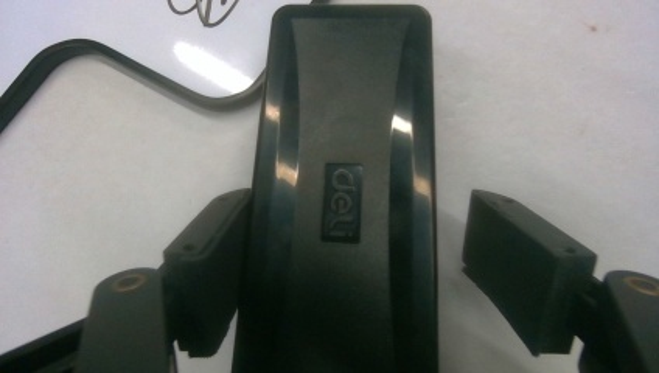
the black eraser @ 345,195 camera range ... 9.3cm
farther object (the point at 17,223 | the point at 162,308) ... the point at 17,223
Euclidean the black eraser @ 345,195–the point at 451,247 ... 4.8cm
